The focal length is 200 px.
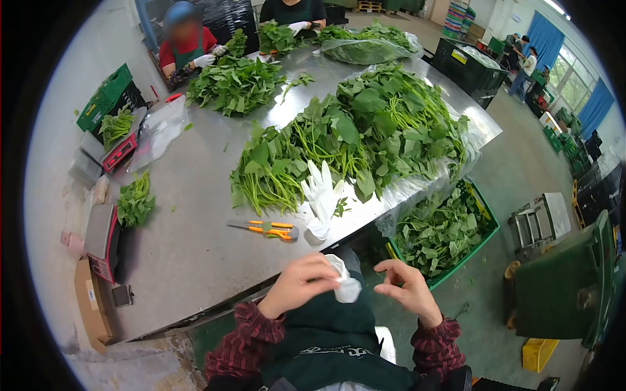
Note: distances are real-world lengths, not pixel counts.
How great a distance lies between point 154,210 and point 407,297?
84.2 cm

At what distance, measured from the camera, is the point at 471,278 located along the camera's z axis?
1249mm

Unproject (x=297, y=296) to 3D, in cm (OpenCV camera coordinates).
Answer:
(-5.1, 13.7, 27.8)

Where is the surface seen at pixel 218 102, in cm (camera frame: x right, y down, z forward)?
(-50.8, -46.8, 71.5)

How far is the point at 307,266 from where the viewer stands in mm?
282

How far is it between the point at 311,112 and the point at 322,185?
23.5 cm

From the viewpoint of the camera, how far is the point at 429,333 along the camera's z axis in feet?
0.93

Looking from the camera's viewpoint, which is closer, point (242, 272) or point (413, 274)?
point (413, 274)

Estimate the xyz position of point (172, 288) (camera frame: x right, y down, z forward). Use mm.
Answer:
(-488, 255, 433)

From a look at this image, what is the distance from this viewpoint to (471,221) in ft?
2.68

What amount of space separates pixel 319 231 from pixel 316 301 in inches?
8.02

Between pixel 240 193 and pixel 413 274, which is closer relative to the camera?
pixel 413 274

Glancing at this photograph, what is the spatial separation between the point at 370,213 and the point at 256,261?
0.34 m

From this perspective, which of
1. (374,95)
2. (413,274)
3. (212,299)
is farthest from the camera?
(374,95)

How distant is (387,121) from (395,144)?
0.220 ft

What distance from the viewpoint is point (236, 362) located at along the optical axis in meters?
0.24

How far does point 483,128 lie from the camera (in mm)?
719

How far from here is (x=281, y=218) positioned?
52.6 centimetres

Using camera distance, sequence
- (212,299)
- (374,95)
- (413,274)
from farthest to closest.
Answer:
(374,95)
(212,299)
(413,274)

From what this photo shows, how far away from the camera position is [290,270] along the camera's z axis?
279 millimetres

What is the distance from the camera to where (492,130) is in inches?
29.37

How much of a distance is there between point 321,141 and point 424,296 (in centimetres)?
46.0
